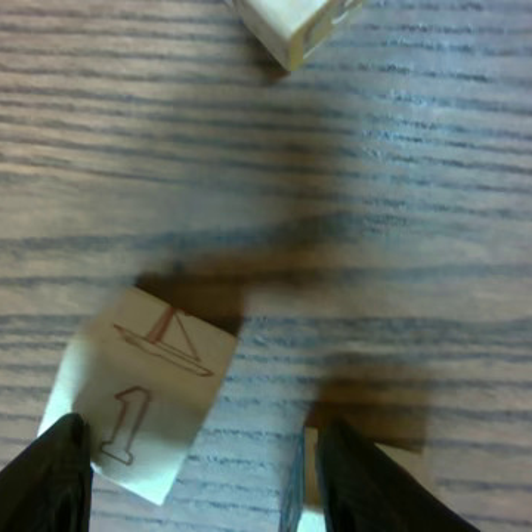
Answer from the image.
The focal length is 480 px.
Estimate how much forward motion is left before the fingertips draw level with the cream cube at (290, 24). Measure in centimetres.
1.6
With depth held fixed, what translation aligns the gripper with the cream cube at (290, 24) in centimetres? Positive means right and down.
[+1.2, -7.4]
